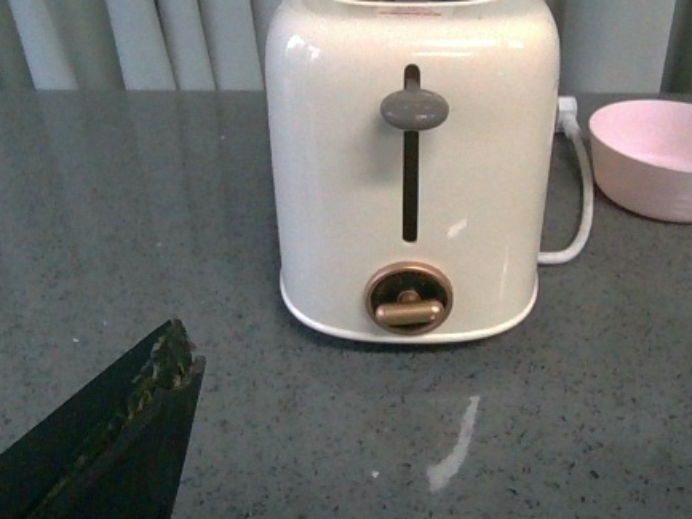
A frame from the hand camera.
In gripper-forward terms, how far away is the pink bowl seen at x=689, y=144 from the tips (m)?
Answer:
approximately 0.356m
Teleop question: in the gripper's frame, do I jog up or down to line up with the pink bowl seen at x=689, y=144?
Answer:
down
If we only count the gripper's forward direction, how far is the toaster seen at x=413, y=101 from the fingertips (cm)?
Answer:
approximately 12.9cm
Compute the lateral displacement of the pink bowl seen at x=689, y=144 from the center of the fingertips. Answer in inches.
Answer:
8.6in right
